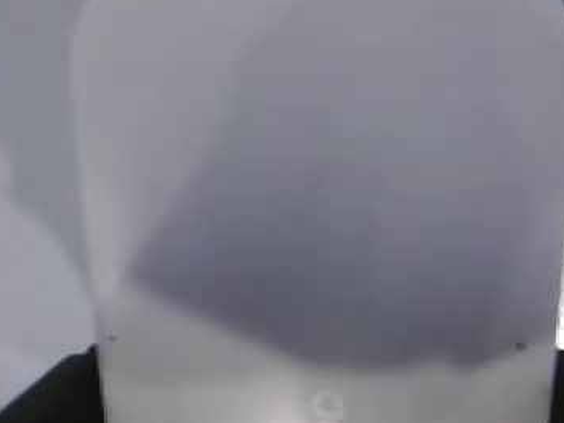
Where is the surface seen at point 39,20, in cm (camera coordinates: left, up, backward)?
(3.6, 2.9, -12.2)

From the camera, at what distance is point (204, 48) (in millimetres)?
95

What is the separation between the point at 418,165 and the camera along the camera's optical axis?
0.096m

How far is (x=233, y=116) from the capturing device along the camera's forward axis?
96 millimetres

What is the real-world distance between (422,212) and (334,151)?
0.044 ft

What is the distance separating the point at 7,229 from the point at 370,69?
72mm

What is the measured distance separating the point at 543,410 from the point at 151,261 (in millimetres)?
57

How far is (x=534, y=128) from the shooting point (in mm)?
95

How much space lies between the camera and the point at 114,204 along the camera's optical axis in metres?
0.099

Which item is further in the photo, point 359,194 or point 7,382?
point 7,382

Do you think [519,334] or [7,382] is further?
[7,382]

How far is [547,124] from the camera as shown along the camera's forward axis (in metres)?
0.095

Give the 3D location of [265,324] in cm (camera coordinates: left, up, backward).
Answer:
(0.2, -1.5, -10.1)

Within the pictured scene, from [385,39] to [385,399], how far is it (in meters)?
0.047

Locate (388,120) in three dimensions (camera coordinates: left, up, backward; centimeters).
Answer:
(-1.3, 1.1, -9.5)

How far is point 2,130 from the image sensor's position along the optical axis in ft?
0.420

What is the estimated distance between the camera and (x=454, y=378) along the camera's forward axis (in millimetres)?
103

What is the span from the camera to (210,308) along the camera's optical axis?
101 mm

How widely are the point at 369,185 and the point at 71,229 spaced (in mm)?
59

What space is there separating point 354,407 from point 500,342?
2.1 centimetres

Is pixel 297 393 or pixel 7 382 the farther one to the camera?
pixel 7 382
